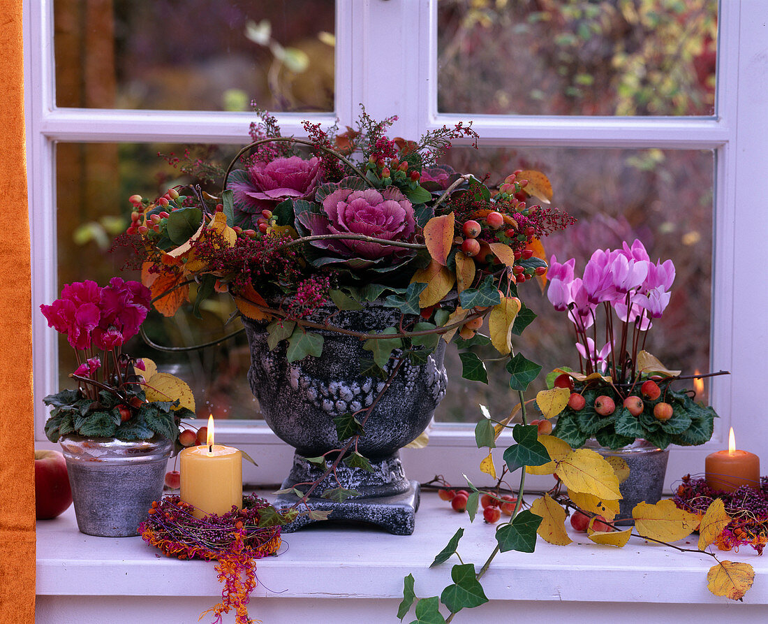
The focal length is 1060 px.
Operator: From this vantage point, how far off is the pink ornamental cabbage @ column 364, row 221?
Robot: I'd estimate 108.2 centimeters.
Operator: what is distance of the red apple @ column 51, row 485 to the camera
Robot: Its depth is about 124.1 centimeters.
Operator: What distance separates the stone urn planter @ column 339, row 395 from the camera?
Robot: It's roughly 115.0 centimeters from the lens.
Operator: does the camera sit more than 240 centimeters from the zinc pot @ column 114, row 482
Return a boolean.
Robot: False
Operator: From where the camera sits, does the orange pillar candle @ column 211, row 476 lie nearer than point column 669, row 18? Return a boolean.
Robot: True
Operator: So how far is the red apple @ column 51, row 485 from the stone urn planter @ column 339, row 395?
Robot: 37.0 centimeters or so.
